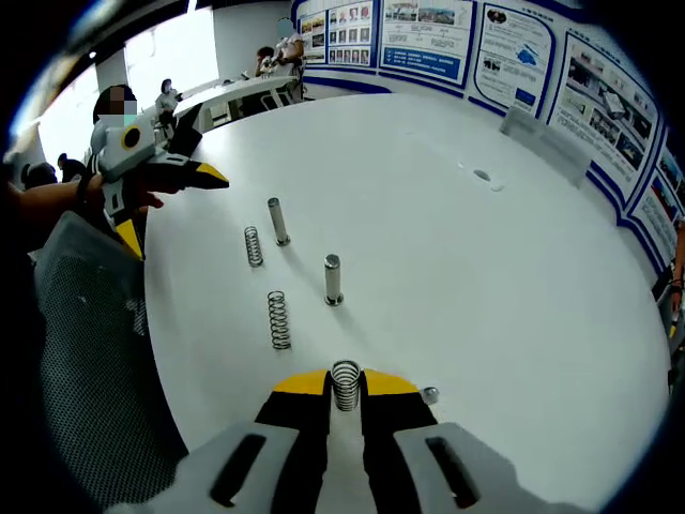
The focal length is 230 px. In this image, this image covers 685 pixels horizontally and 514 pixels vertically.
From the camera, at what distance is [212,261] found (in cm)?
23.0

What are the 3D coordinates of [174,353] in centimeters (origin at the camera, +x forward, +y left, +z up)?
(16.2, 16.9, -8.7)

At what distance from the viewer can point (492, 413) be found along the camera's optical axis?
0.449 feet

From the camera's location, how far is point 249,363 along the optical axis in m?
0.167

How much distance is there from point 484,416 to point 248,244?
298mm

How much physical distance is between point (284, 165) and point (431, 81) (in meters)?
2.301

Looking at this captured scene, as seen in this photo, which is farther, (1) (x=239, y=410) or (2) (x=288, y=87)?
(2) (x=288, y=87)

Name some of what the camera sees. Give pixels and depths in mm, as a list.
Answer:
- spring [345,387]: 109 mm

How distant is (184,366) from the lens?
6.16 inches

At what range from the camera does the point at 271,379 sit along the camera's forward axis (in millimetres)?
161

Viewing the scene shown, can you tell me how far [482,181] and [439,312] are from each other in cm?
31.3

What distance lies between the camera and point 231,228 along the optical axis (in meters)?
0.262

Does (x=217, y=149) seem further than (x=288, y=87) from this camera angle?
No

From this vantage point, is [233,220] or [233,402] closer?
[233,402]

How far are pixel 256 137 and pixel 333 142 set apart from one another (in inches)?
8.03

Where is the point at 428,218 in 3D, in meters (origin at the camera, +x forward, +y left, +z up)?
(0.279, -0.107, 0.061)

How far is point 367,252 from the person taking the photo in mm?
242

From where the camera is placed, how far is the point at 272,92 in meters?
1.529
